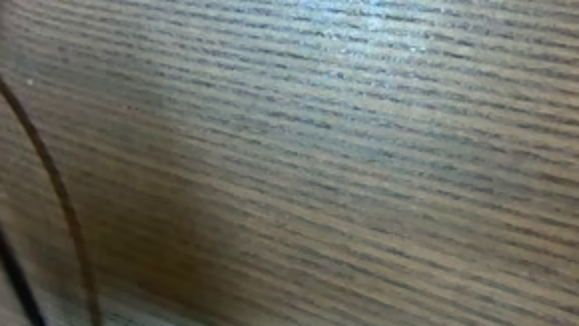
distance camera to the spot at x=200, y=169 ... 0.14 metres
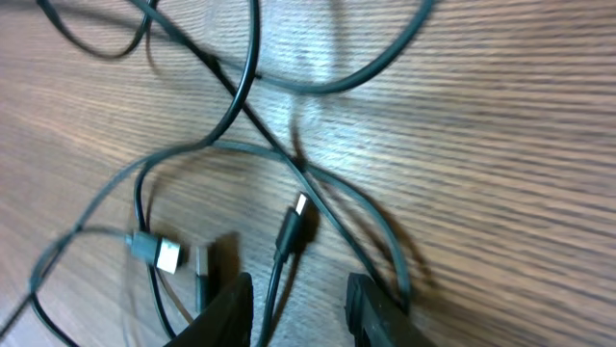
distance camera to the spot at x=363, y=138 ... 0.11 metres
